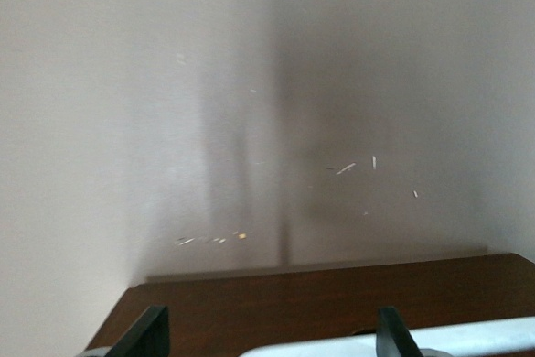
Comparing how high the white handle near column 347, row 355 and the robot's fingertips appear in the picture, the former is lower.
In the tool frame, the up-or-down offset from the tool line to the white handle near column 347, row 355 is 10 millimeters down.
